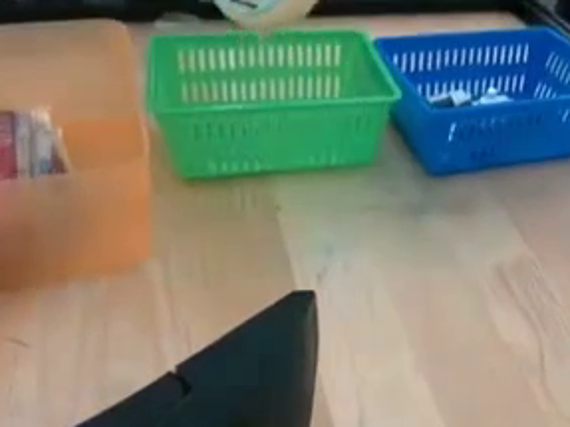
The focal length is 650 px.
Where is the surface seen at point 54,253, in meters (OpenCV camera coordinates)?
(-0.110, 0.019, 0.333)

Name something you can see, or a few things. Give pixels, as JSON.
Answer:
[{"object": "green basket", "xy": [271, 96]}]

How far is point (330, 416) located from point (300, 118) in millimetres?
186

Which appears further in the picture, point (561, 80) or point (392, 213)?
point (561, 80)

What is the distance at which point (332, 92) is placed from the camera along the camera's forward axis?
0.489m

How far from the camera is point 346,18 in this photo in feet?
2.075

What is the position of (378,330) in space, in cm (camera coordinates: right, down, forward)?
(4.7, 5.8, 31.3)

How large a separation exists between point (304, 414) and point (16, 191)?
0.797 ft

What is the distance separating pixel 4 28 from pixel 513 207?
1.147 feet

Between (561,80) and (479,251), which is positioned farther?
(561,80)

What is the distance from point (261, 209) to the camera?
0.393m

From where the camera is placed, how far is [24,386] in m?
0.297

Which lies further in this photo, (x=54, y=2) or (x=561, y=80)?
(x=54, y=2)

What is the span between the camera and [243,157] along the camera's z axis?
408 mm

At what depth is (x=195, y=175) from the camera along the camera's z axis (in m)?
0.414

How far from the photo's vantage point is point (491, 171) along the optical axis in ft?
1.388

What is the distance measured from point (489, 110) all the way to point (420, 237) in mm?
93

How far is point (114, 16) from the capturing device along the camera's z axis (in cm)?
61.2
